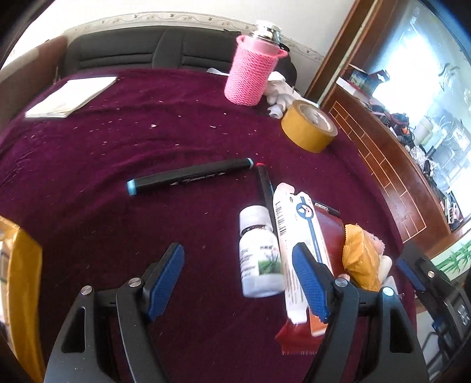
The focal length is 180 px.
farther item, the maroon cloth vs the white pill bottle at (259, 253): The maroon cloth
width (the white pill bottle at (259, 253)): 33 millimeters
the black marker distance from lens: 179 millimeters
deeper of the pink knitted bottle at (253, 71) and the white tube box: The pink knitted bottle
